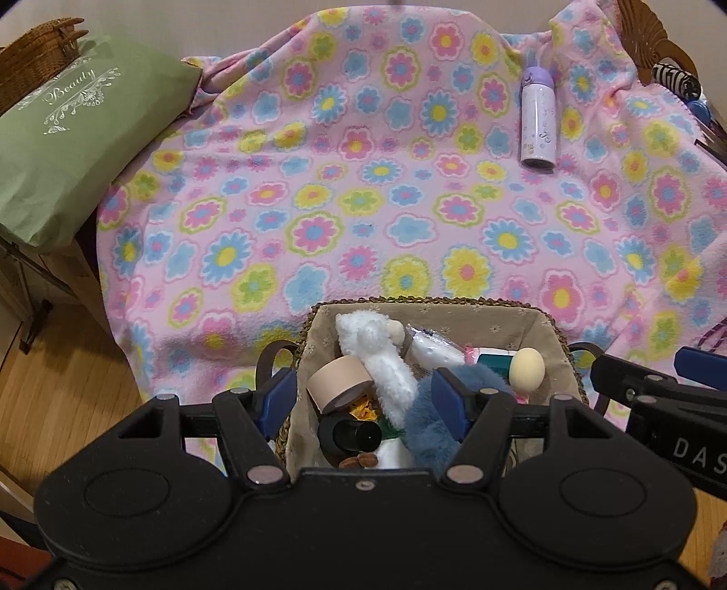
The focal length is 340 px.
[INFO] sensor-to-point (315,235) distance: 39.2 cm
[INFO] sensor-to-point (437,442) distance: 19.7 cm
[INFO] estimated depth of point (470,150): 52.7 cm
[INFO] point (300,351) distance from lens: 27.4 cm
[INFO] point (524,136) depth value: 48.8 cm
